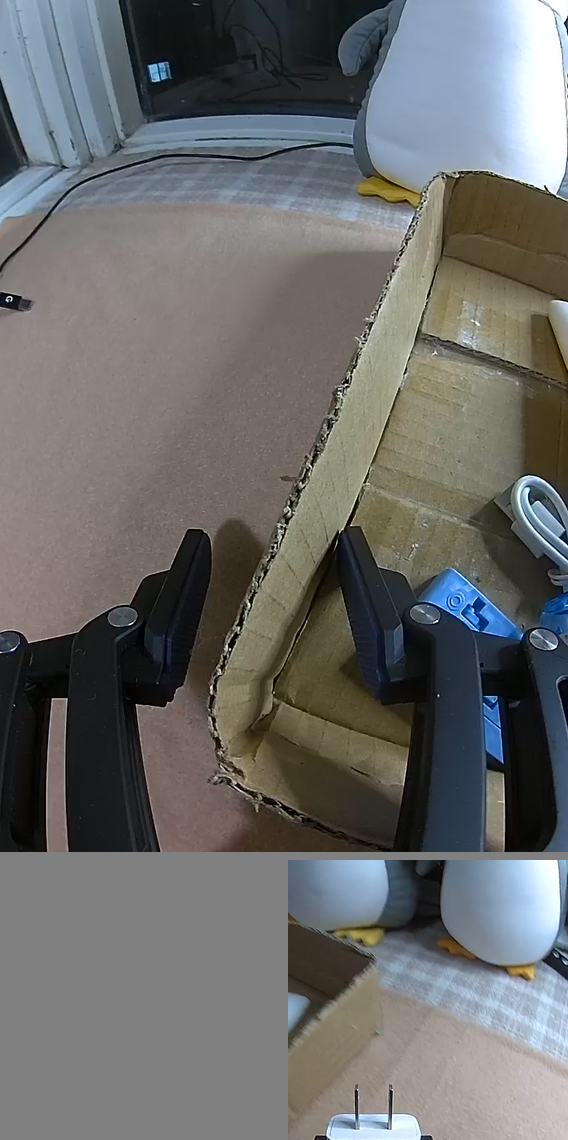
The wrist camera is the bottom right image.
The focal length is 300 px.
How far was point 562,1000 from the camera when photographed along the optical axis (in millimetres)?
283

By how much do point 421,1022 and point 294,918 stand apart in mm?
221

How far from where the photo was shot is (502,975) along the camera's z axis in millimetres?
298

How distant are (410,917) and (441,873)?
6.7cm

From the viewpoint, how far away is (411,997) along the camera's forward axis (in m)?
0.259

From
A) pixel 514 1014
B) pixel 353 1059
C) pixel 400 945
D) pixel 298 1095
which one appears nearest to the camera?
pixel 298 1095

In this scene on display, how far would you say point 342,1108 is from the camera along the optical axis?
183 millimetres

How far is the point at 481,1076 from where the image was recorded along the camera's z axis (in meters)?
0.210

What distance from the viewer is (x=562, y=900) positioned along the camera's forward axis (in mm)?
247

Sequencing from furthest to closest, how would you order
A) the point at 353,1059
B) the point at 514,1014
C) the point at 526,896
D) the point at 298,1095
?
1. the point at 514,1014
2. the point at 526,896
3. the point at 353,1059
4. the point at 298,1095

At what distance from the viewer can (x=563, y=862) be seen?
0.223m

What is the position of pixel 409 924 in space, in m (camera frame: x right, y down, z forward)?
(-0.019, -0.093, 0.356)

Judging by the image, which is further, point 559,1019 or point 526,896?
point 559,1019

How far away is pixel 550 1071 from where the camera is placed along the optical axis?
0.717ft

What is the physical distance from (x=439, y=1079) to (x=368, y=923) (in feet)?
0.635

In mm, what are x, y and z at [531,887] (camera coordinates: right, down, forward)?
(90, -99, 232)

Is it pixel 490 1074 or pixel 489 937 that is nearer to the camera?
pixel 490 1074

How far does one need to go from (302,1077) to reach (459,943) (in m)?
0.218

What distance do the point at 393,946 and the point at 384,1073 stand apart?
160 mm

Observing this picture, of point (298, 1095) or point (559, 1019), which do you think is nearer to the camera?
point (298, 1095)

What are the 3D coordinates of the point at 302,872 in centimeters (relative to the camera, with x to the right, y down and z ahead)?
(-12.3, -14.3, 27.6)

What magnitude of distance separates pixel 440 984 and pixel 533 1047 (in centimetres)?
10.2

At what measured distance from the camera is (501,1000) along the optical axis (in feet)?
0.896
